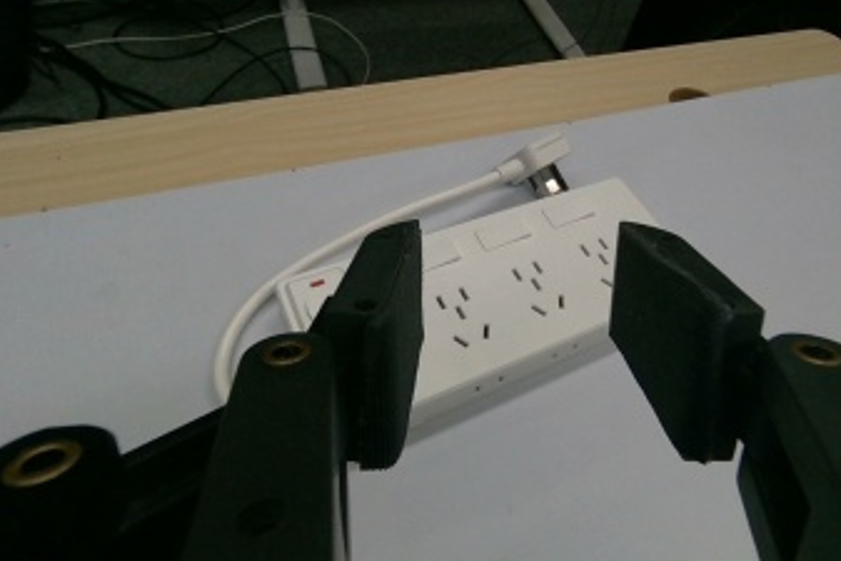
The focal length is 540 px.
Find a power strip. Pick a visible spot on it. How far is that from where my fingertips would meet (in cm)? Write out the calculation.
Where the fingertips would meet: pixel (530, 271), depth ≈ 11.2 cm
Power strip: pixel (515, 265), depth ≈ 28.6 cm
Forward = object depth - fingertip depth = 28.6 - 11.2 = 17.4 cm
Right of the fingertips ≈ 0.8 cm
Down from the fingertips ≈ 0.0 cm
Total distance = sqrt(forward^2 + right^2 + down^2) = sqrt(17.4^2 + 0.8^2 + 0.0^2) = 17.4 cm
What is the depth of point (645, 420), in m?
0.27
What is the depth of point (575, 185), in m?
0.36
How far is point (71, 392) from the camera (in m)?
0.24
